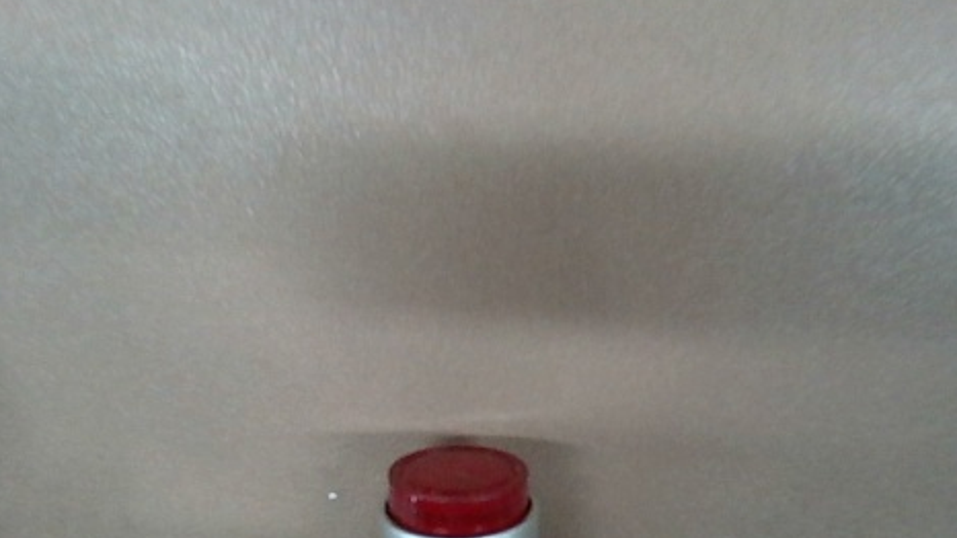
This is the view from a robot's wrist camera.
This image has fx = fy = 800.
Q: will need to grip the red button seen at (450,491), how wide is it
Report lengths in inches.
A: I'd estimate 0.9 inches.
